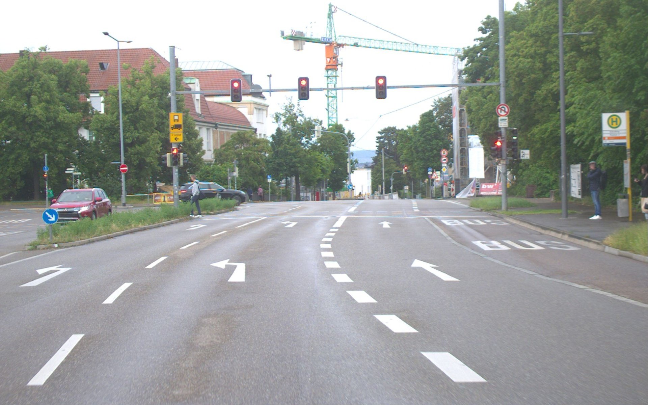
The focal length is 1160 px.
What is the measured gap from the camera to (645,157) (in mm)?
40859

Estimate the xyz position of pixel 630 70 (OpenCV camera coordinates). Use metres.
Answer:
(10.66, -4.39, 39.92)

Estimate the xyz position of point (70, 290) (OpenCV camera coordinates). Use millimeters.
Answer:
(-3522, 1284, 16197)

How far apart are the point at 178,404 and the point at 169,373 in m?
1.42

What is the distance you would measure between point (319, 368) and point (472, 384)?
1.37 metres

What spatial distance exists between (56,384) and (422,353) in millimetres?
3294

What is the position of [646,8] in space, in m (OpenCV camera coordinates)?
(11.36, -6.58, 40.47)

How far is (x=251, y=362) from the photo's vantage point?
31.7 ft

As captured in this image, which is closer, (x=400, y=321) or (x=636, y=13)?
(x=400, y=321)

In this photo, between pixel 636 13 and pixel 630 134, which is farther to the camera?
pixel 636 13

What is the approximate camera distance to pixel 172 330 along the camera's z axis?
11.9m

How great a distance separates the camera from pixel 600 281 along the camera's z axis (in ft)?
57.6

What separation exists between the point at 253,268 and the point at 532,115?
41819mm

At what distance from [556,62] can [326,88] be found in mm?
12014

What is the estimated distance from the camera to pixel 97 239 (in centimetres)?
3117

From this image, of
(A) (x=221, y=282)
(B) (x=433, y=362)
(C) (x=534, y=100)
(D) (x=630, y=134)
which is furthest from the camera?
(C) (x=534, y=100)

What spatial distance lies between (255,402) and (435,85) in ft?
150

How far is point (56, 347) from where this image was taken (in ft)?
34.6

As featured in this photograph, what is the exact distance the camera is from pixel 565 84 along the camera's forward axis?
49.4 m

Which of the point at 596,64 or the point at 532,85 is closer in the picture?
the point at 596,64

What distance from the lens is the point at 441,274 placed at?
18.7 meters

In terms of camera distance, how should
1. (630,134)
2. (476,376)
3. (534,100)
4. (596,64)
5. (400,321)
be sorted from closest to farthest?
(476,376), (400,321), (630,134), (596,64), (534,100)

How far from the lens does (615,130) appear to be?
35276 millimetres
